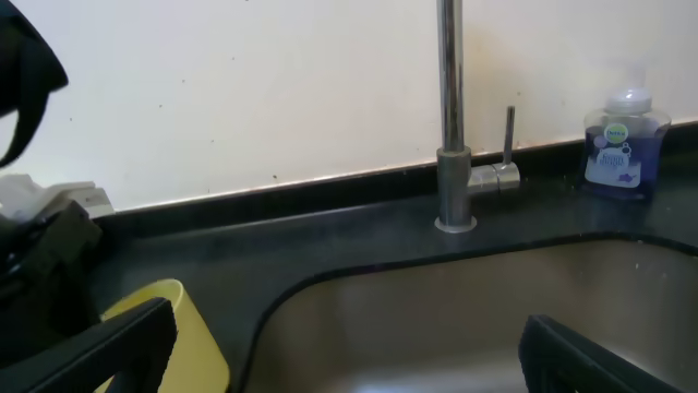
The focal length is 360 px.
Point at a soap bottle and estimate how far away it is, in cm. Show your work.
Position in the image: (626, 127)
Edges: (609, 196), (635, 88)
Size in the image = √((635 - 609)² + (196 - 88)²) = 111 px
Real size ≈ 12.3 cm
Distance = focal length × real size / size in the image = 360 × 12.3 / 111 = 39.9 cm
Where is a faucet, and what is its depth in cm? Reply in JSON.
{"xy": [464, 181], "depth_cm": 39.3}
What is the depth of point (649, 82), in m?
0.458
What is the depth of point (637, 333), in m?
0.375
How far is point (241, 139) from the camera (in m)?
0.480
